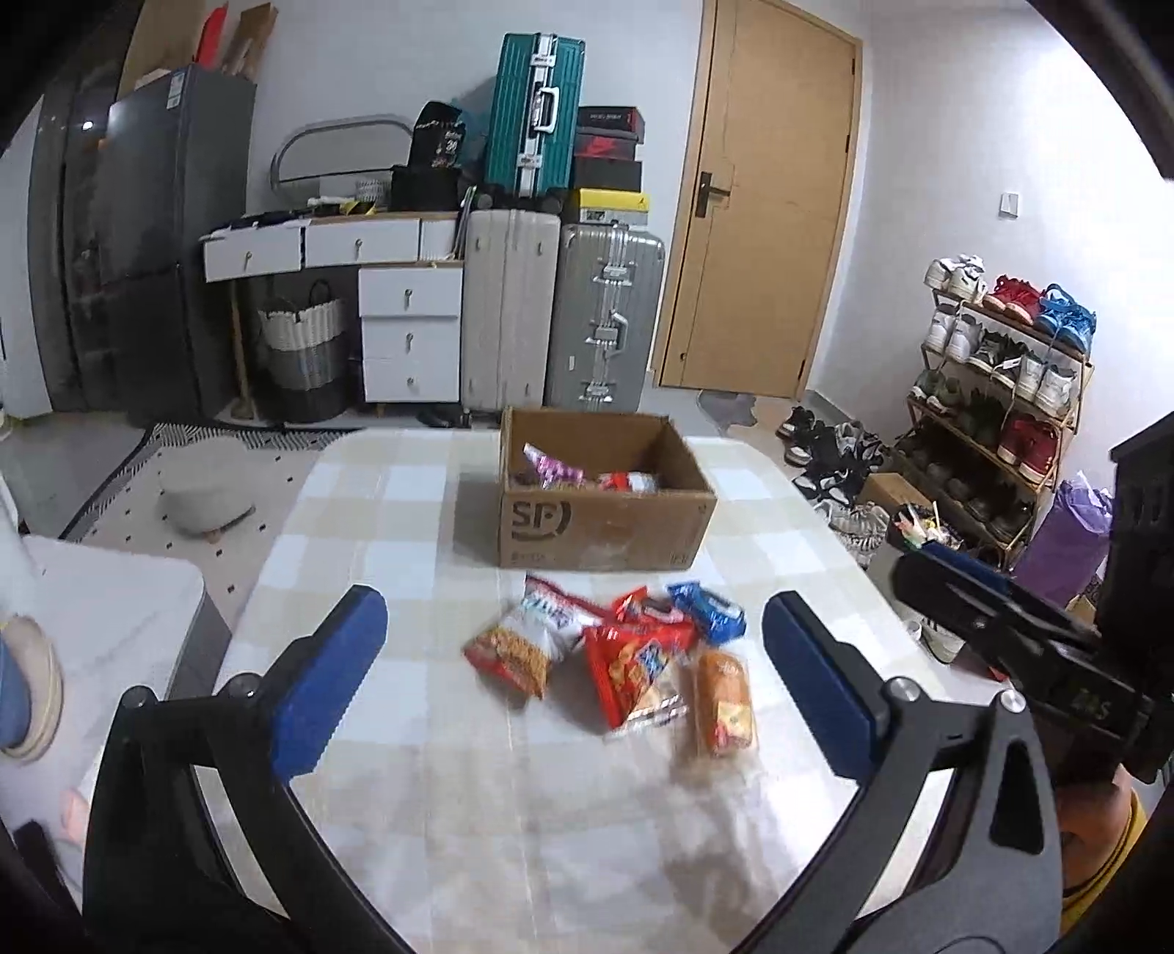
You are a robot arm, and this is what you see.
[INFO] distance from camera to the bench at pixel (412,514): 561 mm
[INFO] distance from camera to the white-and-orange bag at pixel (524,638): 369 mm
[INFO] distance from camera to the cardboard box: 463 mm
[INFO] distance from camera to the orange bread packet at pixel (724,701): 330 mm
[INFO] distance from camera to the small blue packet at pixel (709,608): 426 mm
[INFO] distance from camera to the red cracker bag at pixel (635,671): 336 mm
